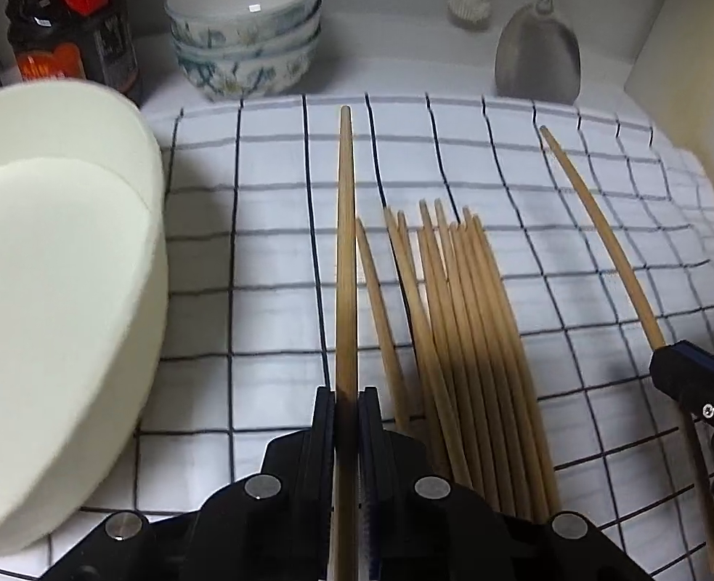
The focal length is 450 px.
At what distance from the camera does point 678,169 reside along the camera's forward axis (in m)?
0.35

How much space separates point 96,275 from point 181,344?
0.06m

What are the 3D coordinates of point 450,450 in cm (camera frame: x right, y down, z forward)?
(4.4, 7.4, 19.5)

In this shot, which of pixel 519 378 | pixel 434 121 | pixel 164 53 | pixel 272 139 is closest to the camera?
pixel 519 378

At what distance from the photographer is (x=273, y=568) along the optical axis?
65 millimetres

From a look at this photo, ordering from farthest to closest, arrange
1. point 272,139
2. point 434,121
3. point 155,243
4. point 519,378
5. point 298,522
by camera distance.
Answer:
point 434,121
point 272,139
point 519,378
point 155,243
point 298,522

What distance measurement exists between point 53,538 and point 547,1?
0.52m

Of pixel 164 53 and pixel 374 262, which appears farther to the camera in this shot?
pixel 164 53

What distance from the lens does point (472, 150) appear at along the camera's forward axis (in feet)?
1.03

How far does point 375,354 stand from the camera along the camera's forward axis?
0.22 metres

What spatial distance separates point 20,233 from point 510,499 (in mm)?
304

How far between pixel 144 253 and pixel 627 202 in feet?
1.16

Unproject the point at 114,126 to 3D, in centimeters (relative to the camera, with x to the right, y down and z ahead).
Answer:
(-13.4, -9.1, 21.0)

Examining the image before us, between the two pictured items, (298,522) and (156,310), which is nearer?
(298,522)

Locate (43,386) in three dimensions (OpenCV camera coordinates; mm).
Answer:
(-145, 45, 166)

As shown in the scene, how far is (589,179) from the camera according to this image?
1.069ft

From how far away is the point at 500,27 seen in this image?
0.38 metres

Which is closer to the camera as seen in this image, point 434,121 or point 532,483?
point 532,483

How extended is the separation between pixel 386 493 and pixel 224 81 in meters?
0.30

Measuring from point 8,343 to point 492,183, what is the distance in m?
0.32

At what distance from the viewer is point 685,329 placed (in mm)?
255

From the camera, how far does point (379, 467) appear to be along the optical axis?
8.5 centimetres

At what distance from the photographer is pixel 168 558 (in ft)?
0.21
